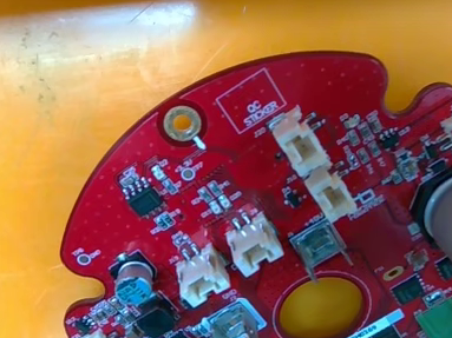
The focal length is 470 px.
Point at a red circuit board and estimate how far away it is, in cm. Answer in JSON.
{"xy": [345, 103], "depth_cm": 7.9}
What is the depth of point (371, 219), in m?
0.089
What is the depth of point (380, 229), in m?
0.091
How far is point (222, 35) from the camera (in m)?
0.085
